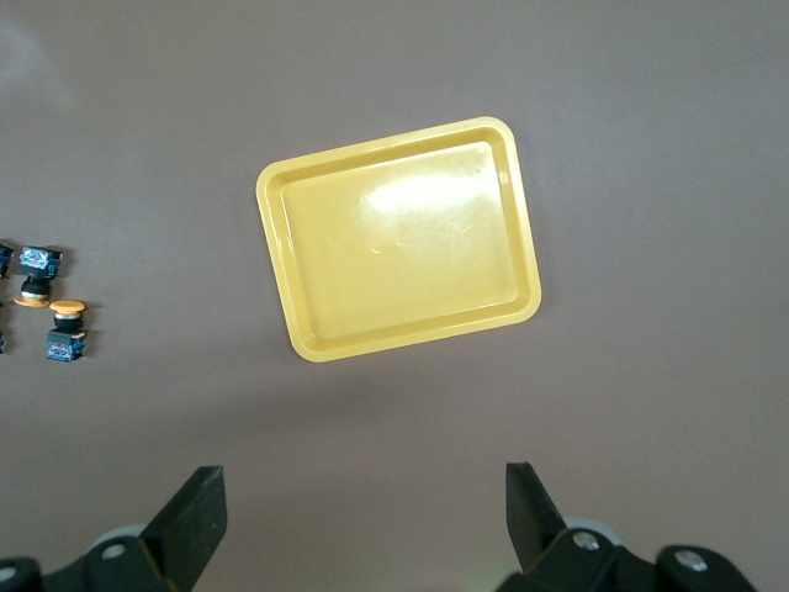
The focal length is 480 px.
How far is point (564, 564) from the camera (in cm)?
9.6
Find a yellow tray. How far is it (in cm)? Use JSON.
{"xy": [398, 234], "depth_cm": 63.5}
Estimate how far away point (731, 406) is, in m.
0.647
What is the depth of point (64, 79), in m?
0.624
